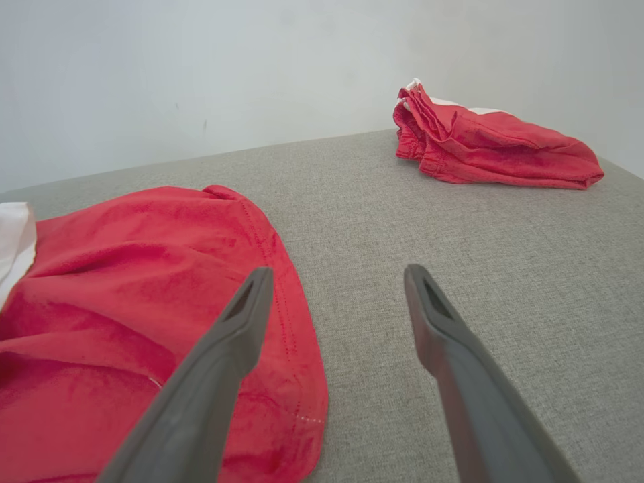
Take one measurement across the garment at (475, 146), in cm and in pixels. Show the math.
Real size ≈ 19.7 cm
Opposite edges: (393, 116), (586, 187)
Size in the image = √((586 - 393)² + (187 - 116)²) = 206 px
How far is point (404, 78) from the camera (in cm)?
55.8
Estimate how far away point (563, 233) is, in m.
0.237
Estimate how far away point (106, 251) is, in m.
0.192
